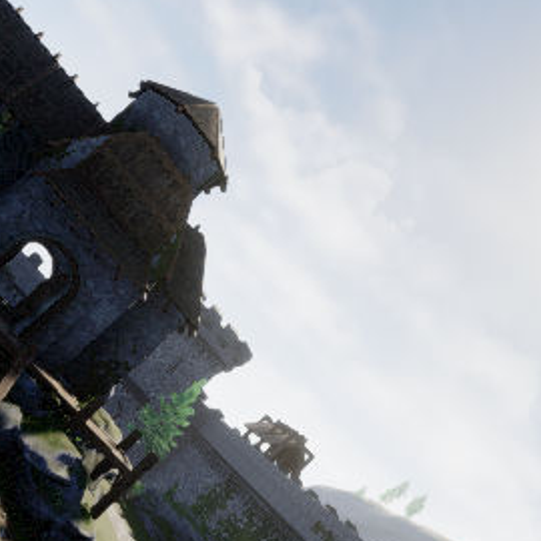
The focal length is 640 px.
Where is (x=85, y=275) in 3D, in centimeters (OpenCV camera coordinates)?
(-721, 20, 2375)

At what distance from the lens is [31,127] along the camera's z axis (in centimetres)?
2537

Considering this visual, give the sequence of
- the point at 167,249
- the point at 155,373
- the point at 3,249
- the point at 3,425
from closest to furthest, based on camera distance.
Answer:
the point at 3,425 → the point at 3,249 → the point at 167,249 → the point at 155,373

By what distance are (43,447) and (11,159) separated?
1263cm

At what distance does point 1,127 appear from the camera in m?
25.0

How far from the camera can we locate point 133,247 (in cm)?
2445

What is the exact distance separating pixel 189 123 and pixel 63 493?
16669mm

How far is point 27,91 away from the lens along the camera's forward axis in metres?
25.8

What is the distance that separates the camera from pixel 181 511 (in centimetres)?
4596

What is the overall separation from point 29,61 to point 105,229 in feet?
28.6

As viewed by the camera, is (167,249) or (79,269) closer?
(79,269)

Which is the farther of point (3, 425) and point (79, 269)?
point (79, 269)

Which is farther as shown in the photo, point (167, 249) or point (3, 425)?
point (167, 249)

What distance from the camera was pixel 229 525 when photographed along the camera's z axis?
49185 millimetres

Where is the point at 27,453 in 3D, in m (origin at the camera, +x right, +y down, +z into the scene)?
(-7.52, 5.63, 18.37)

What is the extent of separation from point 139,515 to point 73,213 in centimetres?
2906

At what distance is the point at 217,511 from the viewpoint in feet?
170

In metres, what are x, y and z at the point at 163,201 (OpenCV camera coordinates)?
(-4.40, -2.69, 25.14)

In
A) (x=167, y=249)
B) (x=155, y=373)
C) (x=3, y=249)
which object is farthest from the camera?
(x=155, y=373)

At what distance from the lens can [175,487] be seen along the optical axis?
59.1m

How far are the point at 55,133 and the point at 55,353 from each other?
9.37 meters

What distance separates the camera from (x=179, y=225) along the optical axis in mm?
25388

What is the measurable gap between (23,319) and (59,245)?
36.9 feet
